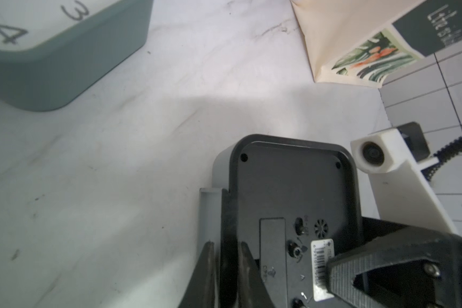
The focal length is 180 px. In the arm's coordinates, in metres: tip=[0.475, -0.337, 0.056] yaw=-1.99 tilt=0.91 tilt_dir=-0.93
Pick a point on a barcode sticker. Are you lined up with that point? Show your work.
Barcode sticker: at (321, 264)
Where the gripper would land if it went straight down: (195, 239)
Error right in the picture ≈ 0.066 m
Error up in the picture ≈ -0.012 m
Picture right, in the arm's axes = (cos(yaw), sin(yaw)) = (cos(-1.99), sin(-1.99)) = (-0.407, -0.913)
Picture up, in the arm's axes = (-sin(yaw), cos(yaw)) = (0.913, -0.407)
Move = error right × picture right + error up × picture up = 0.066 × (-0.407, -0.913) + (-0.012) × (0.913, -0.407) = (-0.038, -0.055) m
New position = tip + move = (0.475, -0.337) + (-0.038, -0.055) = (0.437, -0.392) m
Length of the move = √((-0.038)² + (-0.055)²) = 0.067 m
Lined up (within 0.02 m)? 0.067 ≥ 0.02, so no
